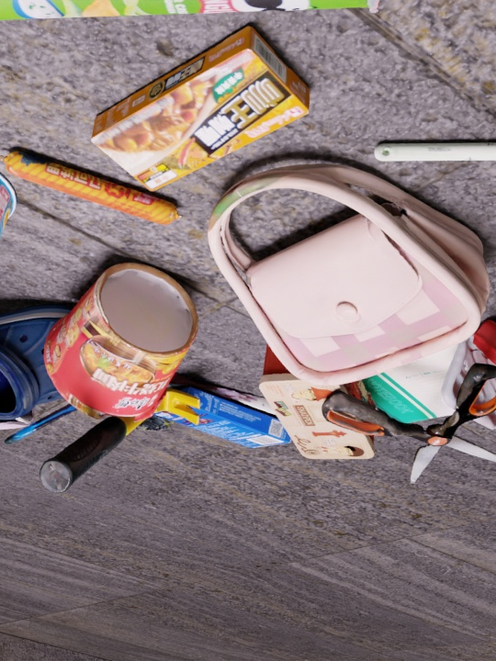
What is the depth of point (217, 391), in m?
1.022
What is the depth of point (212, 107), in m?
0.616
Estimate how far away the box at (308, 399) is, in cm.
91.7
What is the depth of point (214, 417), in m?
1.040
